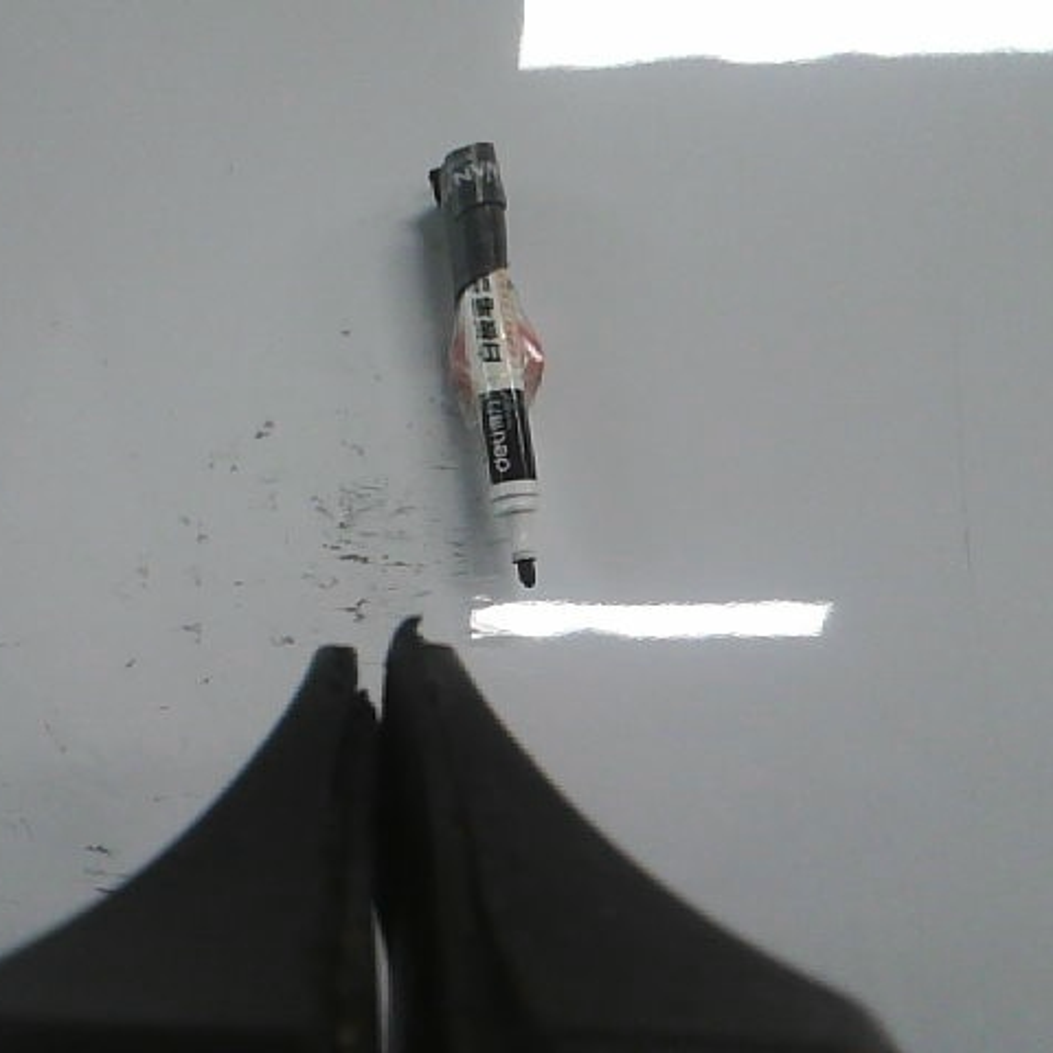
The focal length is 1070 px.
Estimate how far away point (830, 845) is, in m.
0.32
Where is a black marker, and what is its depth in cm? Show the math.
Location: (494, 365)
Endpoints: (447, 156), (532, 512)
Apparent size = √((532 - 447)² + (512 - 156)²) = 366 px
Actual size ≈ 11.6 cm
Distance = focal length × actual size / apparent size = 1070 × 11.6 / 366 = 33.9 cm
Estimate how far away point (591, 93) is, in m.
0.36
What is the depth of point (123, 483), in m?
0.34
